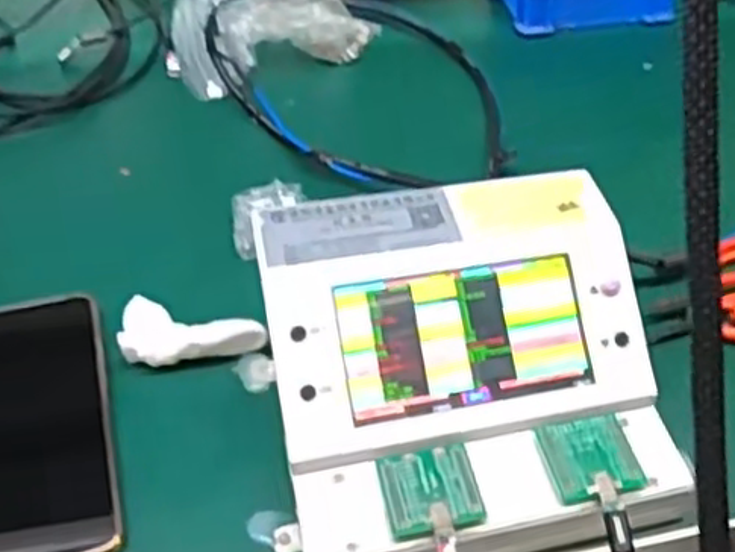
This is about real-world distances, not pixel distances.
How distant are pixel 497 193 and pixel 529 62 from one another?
0.33 metres

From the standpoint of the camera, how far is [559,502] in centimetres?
38.1

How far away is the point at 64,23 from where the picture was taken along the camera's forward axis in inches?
29.21

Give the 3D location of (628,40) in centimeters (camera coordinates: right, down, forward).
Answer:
(21.2, -19.1, 72.8)

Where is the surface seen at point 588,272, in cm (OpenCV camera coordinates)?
(10.5, -0.2, 42.5)

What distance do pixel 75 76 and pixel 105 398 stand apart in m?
0.32

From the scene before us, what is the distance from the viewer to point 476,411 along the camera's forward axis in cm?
41.0

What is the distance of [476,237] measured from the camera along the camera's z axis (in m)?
0.43

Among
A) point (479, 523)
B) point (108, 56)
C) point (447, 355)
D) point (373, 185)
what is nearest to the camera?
point (479, 523)

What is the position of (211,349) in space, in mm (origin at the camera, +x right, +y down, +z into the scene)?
(-75, 37, 478)

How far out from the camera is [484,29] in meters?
0.77

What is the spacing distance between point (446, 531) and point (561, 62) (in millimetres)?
472

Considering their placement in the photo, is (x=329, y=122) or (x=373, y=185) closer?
(x=373, y=185)

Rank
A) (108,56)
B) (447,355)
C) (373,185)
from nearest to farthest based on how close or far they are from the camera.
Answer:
(447,355) → (373,185) → (108,56)

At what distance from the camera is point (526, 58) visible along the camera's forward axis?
74.1 centimetres

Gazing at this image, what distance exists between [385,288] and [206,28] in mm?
355

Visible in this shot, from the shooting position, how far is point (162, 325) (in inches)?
19.19

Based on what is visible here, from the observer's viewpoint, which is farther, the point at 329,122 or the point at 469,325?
the point at 329,122

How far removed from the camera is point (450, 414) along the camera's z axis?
0.41 meters

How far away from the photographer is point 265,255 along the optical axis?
0.42m

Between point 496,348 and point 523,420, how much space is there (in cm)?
3.5

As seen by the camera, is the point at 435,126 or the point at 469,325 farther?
the point at 435,126

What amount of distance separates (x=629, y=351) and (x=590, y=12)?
1.327 ft
